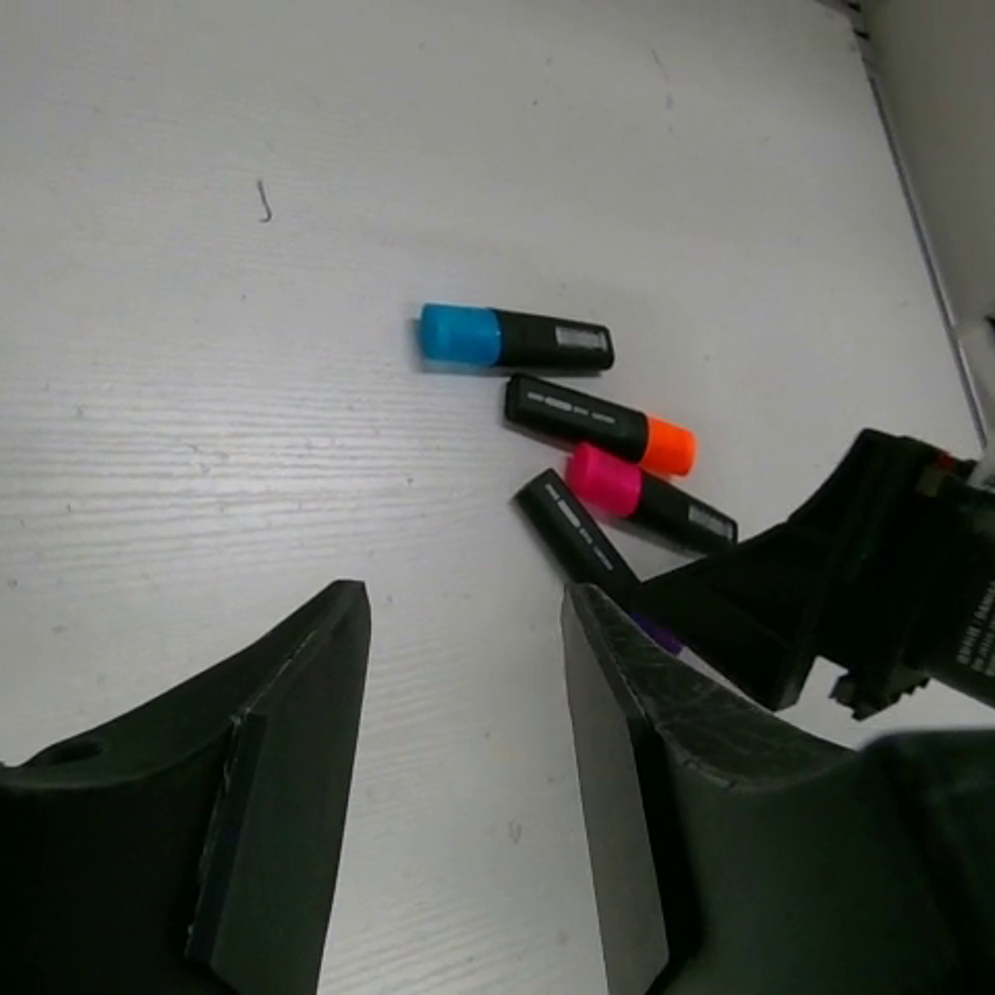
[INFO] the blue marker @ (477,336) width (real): 1.0 inches
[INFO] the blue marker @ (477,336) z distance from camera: 14.0 inches
